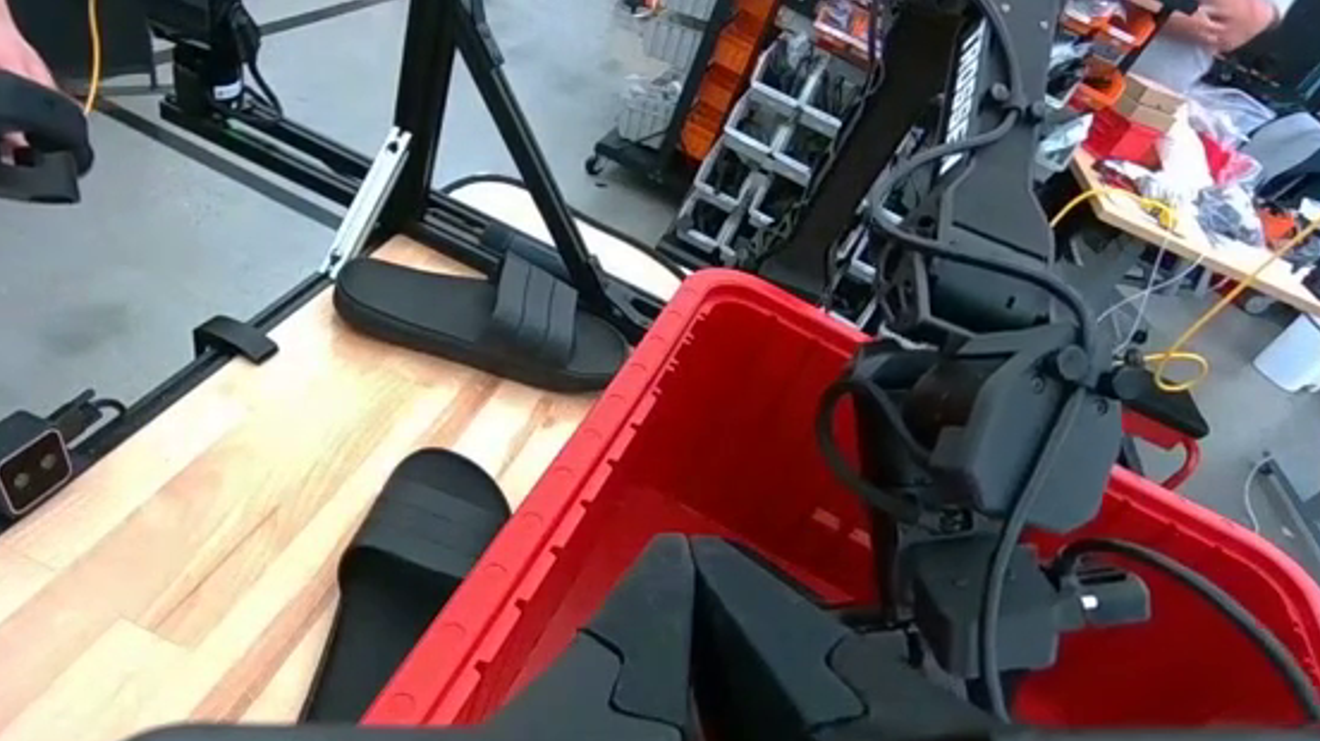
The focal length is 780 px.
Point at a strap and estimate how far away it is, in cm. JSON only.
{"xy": [534, 323], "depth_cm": 65.8}
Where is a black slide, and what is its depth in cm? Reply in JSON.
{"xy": [438, 515], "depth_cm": 49.2}
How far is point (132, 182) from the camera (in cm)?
204.9
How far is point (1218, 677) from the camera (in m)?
0.488
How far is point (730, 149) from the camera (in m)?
2.245
